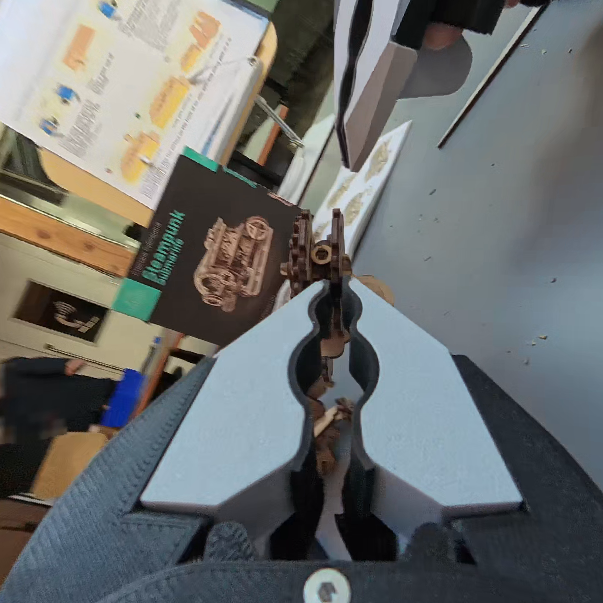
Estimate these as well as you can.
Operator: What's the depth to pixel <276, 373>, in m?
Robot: Approximately 0.091 metres.
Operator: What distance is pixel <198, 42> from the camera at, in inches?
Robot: Looks like 22.8 inches.
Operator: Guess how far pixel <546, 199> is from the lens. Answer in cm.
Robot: Close to 18.5 centimetres.
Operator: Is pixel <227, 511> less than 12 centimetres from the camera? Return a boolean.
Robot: true
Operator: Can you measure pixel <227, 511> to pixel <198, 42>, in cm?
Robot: ~65.6 centimetres
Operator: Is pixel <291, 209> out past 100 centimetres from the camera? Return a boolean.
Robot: false
